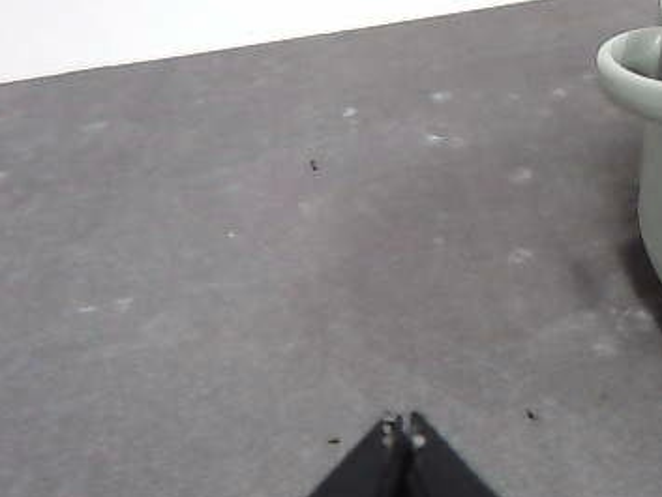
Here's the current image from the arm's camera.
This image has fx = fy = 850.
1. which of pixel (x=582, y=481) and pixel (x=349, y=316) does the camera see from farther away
pixel (x=349, y=316)
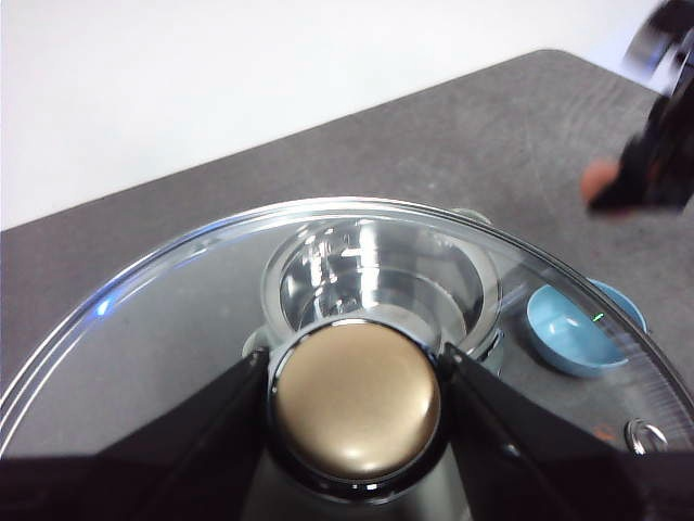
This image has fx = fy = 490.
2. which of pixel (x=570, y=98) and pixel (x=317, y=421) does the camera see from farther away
pixel (x=570, y=98)
